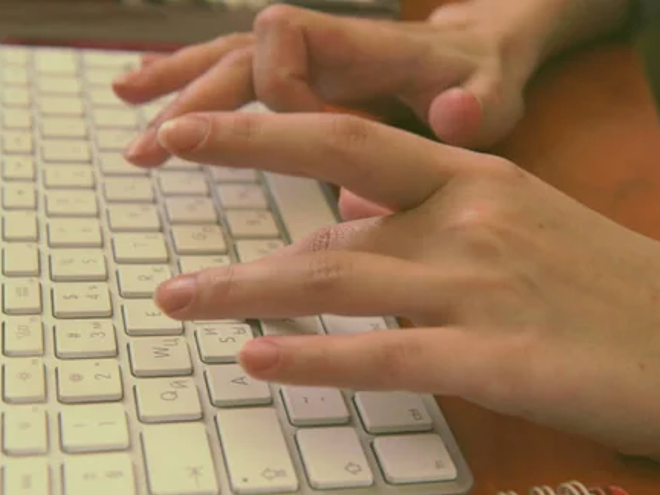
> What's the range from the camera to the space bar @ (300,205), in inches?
Estimated at 14.9 in.
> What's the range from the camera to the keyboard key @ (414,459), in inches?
Estimated at 11.8 in.
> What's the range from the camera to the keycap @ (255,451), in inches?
Estimated at 11.6 in.
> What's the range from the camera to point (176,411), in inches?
Estimated at 11.9 in.
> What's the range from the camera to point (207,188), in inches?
Estimated at 15.1 in.
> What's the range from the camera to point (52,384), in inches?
Estimated at 11.9 in.
